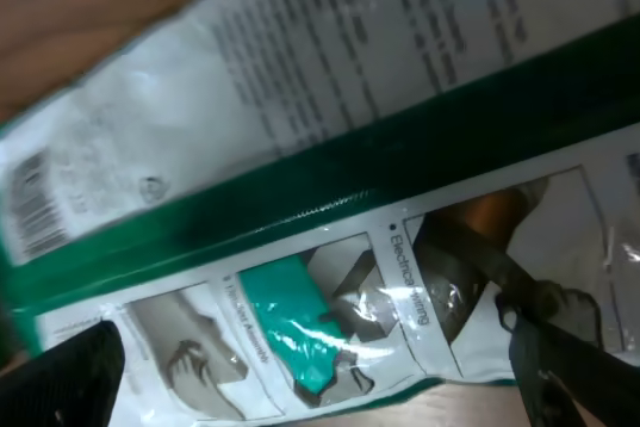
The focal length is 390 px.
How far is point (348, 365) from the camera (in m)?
0.107
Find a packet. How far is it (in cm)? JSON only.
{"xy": [292, 291], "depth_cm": 10.7}
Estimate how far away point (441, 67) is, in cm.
8.4
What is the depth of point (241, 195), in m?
0.106
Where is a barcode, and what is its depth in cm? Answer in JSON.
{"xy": [43, 235], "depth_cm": 14.2}
